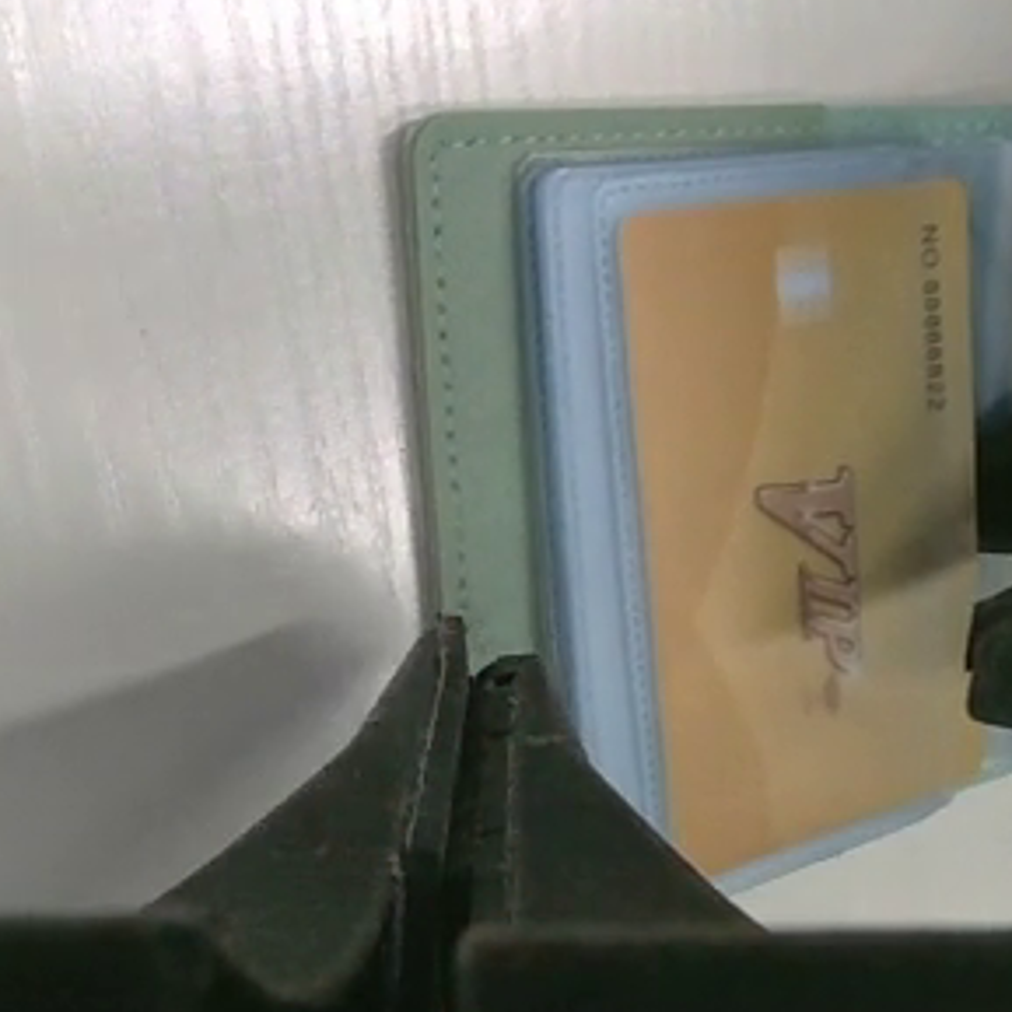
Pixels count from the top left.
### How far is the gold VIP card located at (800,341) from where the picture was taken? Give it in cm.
The depth is 17.3 centimetres.

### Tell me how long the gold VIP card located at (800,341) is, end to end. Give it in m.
Approximately 0.085 metres.

